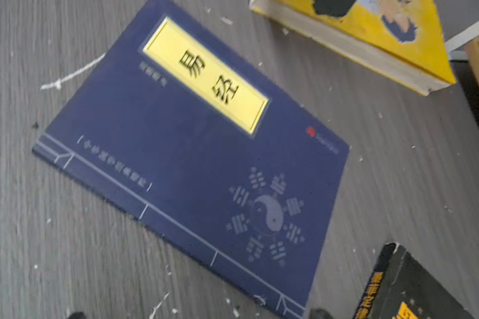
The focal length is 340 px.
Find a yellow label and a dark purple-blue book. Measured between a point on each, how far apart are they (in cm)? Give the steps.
Yellow label: at (174, 49), depth ≈ 23.0 cm
Dark purple-blue book: at (177, 132), depth ≈ 21.6 cm
Difference in the image plane ≈ 5.4 cm
Depth difference = 23.0 - 21.6 = 1.4 cm
Distance = √(difference in the image plane² + depth difference²) = √(5.4² + 1.4²) = 5.6 cm
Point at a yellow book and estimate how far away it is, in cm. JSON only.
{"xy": [387, 34], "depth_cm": 31.6}
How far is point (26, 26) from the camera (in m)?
0.212
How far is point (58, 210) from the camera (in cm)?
18.5
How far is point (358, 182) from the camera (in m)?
0.274
